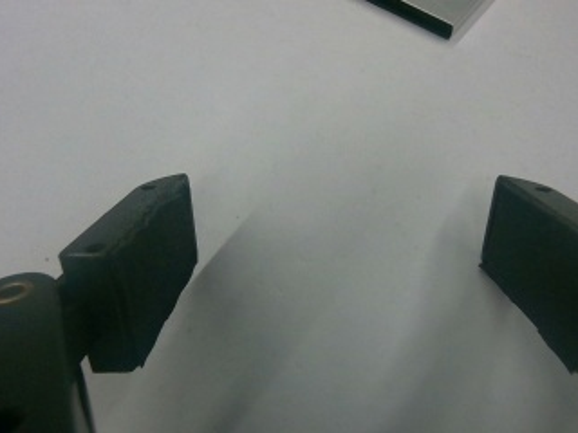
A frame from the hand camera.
How far does the surface at (324, 376) lie from the point of view of this shot? Answer in centimetres.
9.1 cm
Who's closer to the camera, the surface at (344, 350) or the surface at (91, 40)?
the surface at (344, 350)
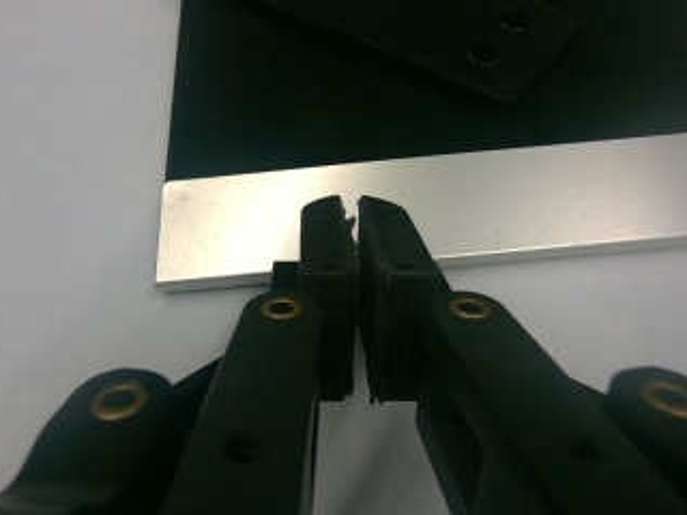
How far does the surface at (256, 26) lie from the point of view of this shot? Answer in centimetres.
15.1 cm
Who's closer to the camera, the surface at (320, 247) or the surface at (565, 196)?
the surface at (320, 247)
